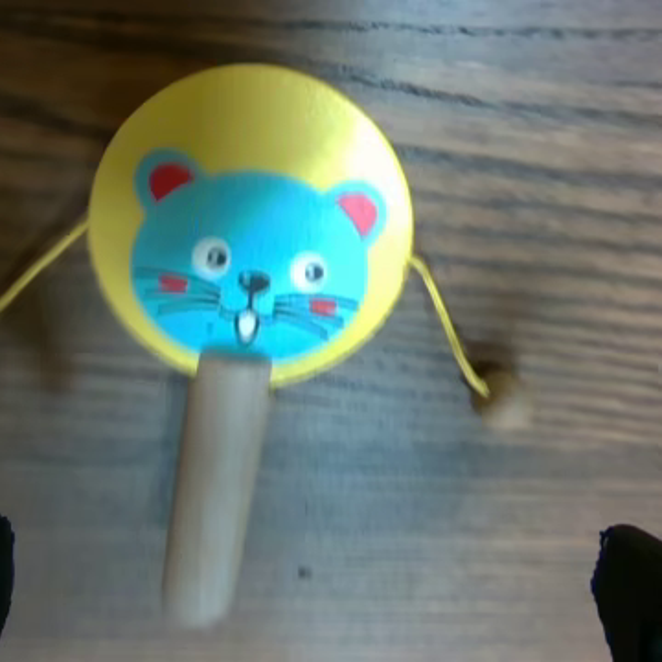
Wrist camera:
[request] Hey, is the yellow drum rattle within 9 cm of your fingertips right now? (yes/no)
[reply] Yes
